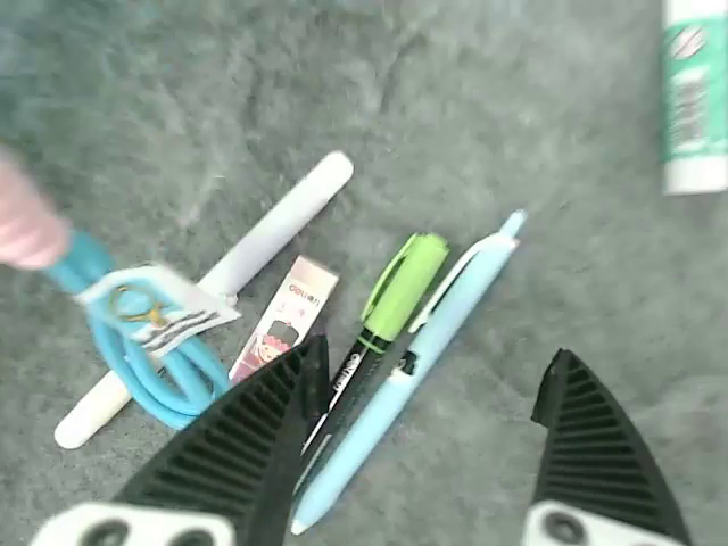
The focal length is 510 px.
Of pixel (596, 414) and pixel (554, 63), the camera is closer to pixel (596, 414).
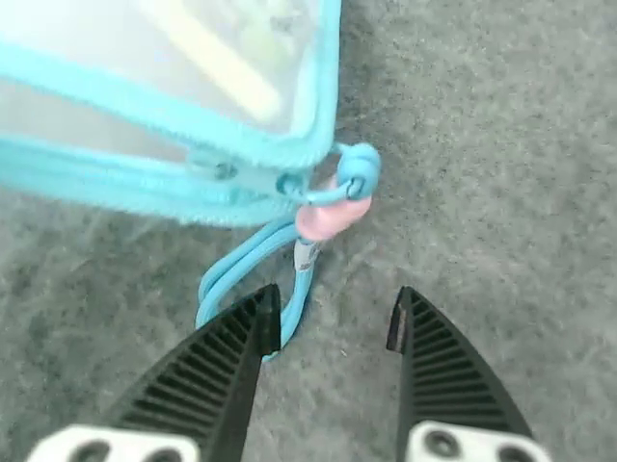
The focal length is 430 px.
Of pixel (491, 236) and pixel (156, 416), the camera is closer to pixel (156, 416).
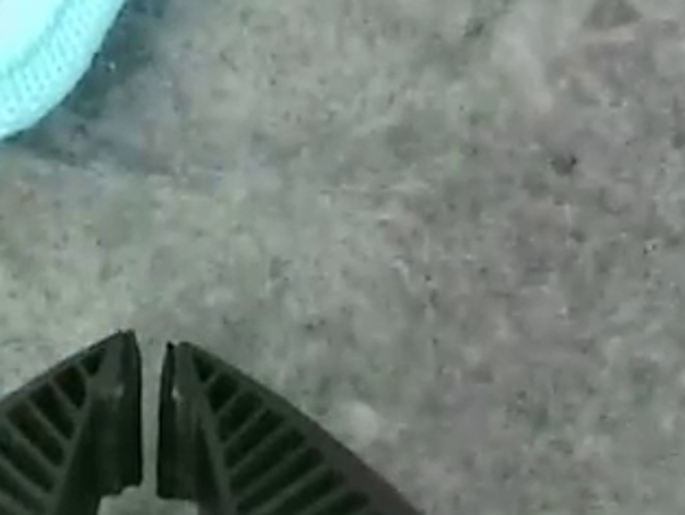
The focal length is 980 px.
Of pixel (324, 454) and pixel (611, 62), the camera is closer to pixel (324, 454).
